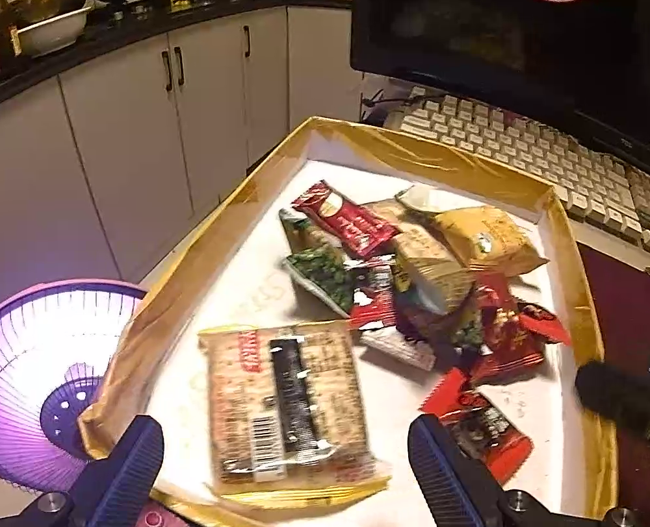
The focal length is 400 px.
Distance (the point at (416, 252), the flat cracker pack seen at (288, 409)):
14.8 cm.
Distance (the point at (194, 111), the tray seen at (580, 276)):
122.8 cm.
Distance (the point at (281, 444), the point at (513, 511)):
10.5 cm.
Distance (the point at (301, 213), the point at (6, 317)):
39.1 cm.
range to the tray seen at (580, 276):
23.0 cm.
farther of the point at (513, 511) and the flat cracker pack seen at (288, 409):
The flat cracker pack seen at (288, 409).
